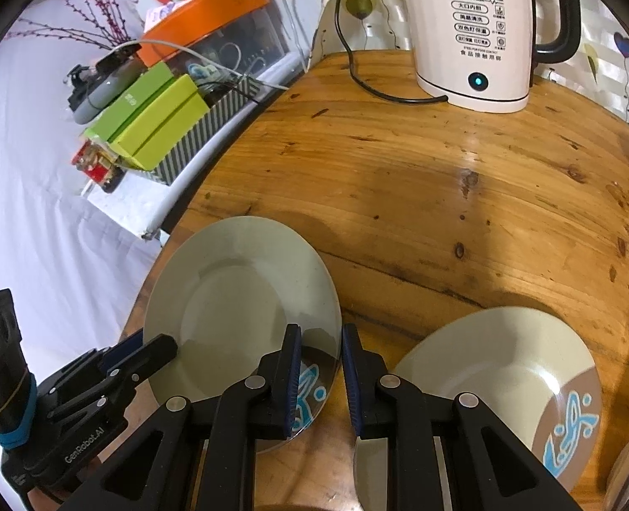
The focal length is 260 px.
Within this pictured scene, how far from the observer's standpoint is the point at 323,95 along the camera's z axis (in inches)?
11.28

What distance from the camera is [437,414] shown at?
62 millimetres

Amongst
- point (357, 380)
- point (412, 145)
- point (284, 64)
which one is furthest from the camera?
point (284, 64)

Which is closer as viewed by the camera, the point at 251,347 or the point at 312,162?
the point at 251,347

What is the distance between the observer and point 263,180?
24.0cm

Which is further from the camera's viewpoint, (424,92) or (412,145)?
(424,92)

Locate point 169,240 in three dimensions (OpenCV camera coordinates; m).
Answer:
(-0.161, -0.018, 0.256)

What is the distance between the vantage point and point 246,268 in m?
0.157

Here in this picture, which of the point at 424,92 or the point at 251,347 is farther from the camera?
the point at 424,92

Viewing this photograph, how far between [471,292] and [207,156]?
369 millimetres

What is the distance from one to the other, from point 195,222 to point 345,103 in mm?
213

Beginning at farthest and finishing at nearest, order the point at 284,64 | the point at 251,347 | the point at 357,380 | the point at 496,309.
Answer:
the point at 284,64 > the point at 251,347 > the point at 496,309 > the point at 357,380

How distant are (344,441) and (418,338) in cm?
7.5

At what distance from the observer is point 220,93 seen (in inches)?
13.16

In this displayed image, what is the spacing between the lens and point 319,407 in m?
0.105

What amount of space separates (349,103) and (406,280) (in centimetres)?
21.9

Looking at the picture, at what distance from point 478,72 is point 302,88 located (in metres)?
0.243

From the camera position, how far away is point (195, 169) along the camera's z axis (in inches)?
13.06

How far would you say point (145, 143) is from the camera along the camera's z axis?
0.957 ft

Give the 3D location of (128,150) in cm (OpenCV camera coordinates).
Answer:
(-26.5, -15.3, 27.5)

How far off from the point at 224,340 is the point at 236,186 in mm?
163

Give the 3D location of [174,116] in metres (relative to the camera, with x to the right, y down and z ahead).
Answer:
(-0.210, -0.212, 0.307)

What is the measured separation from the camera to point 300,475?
4.55 inches
